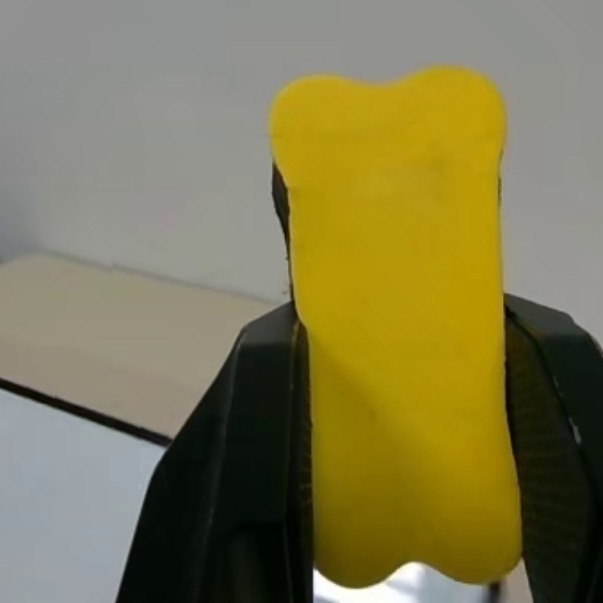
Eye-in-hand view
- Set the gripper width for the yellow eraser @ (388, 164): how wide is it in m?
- I'd say 0.024 m.
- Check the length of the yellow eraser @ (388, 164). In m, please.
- It comes to about 0.060 m.
